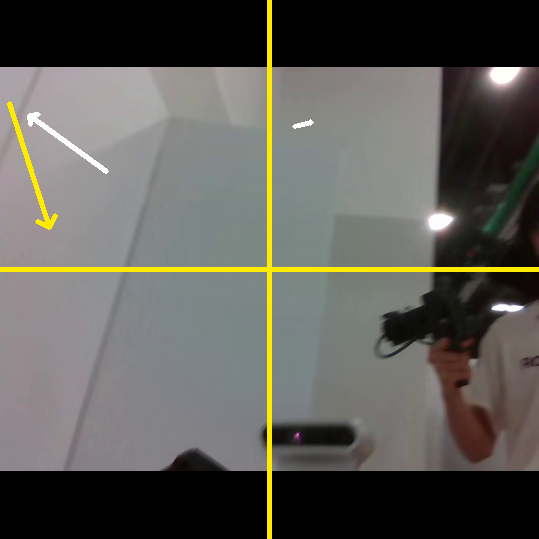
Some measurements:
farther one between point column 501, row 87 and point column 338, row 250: point column 501, row 87
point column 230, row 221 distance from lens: 1054 mm
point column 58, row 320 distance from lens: 802 mm
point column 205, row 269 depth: 1003 mm
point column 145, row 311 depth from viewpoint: 967 mm
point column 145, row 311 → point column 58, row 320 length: 191 mm
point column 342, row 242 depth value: 2145 mm
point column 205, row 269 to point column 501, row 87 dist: 4355 mm
